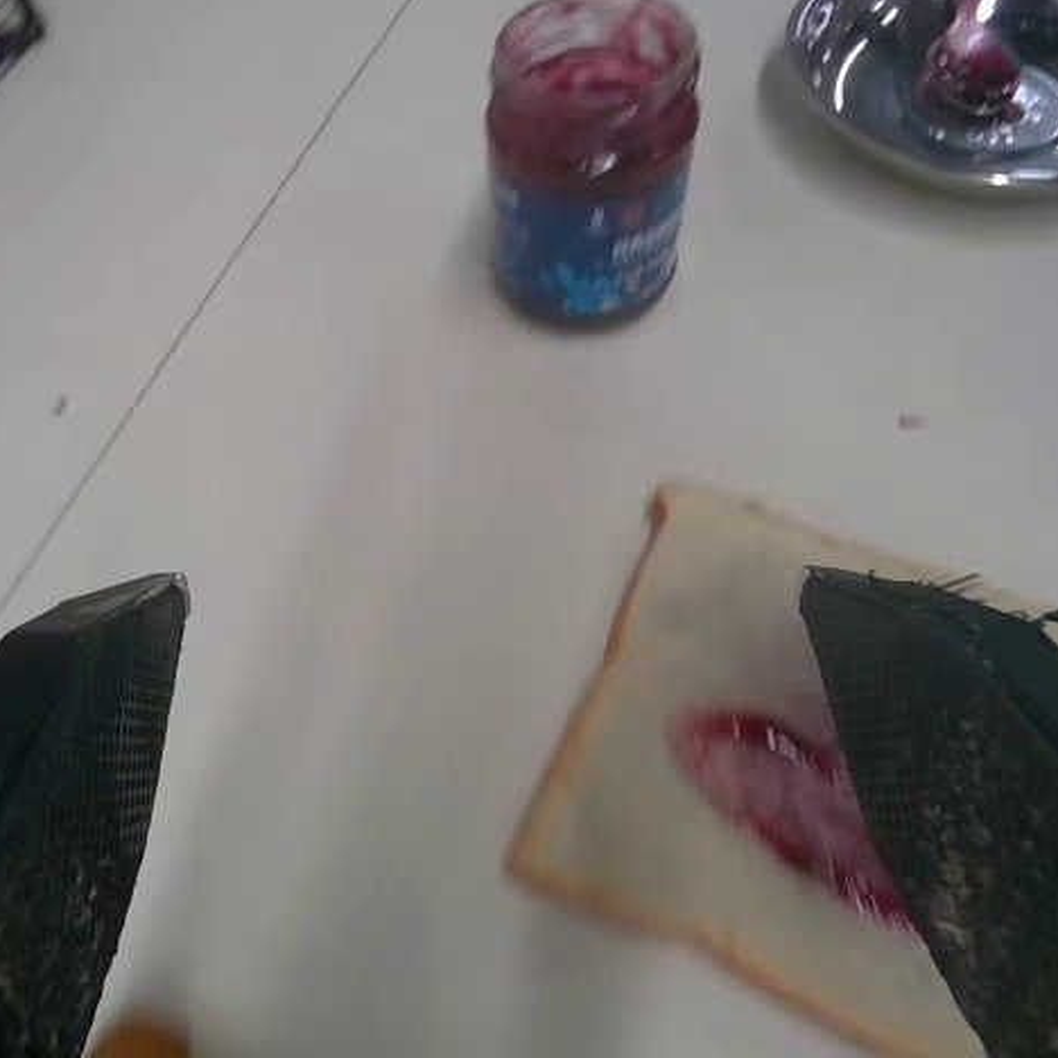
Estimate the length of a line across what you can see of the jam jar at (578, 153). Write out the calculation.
Real size ≈ 5.2 cm
Edges: (489, 142), (687, 167)
Apparent size = √((687 - 489)² + (167 - 142)²) = 200 px
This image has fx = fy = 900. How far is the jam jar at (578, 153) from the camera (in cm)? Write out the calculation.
Distance from the camera = focal length · real size / apparent size = 900 · 5.2 / 200 = 23.4 cm
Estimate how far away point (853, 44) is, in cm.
31.8
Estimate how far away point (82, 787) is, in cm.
7.1
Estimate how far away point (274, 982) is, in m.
0.193
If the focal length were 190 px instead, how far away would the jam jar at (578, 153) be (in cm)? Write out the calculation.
Distance from the camera = focal length · real size / apparent size = 190 · 5.2 / 200 = 4.9 cm
